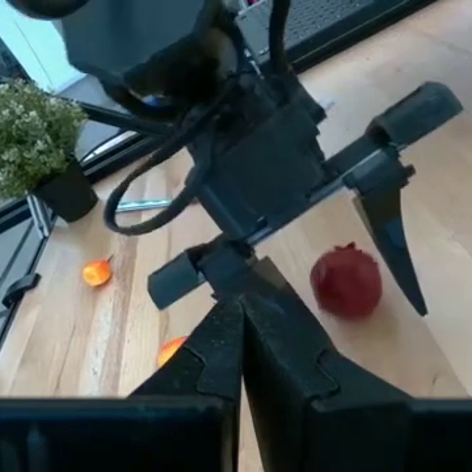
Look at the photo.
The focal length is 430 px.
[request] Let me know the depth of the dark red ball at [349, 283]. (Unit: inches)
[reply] 10.8 in.
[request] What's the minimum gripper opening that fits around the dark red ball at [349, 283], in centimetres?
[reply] 4.5 cm.
